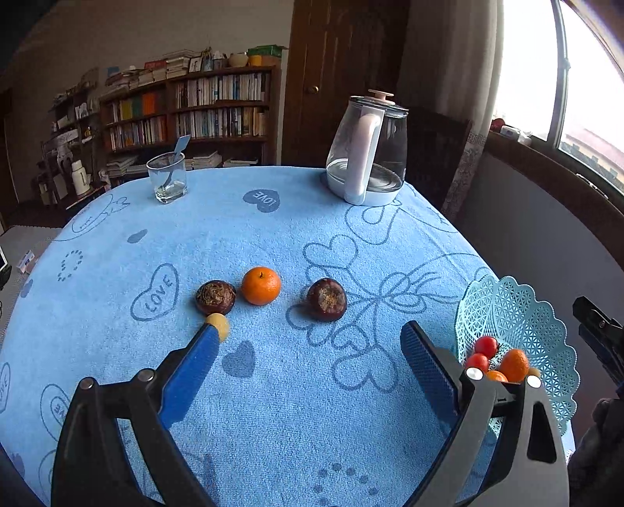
Quick one: the point at <241, 77> nearer the lens than the point at <128, 222>?
No.
Quick one: the point at <268, 282> nearer the lens than the point at <199, 405>?
No.
Quick one: the point at <259, 124> nearer the lens than the point at <382, 249>?
No.
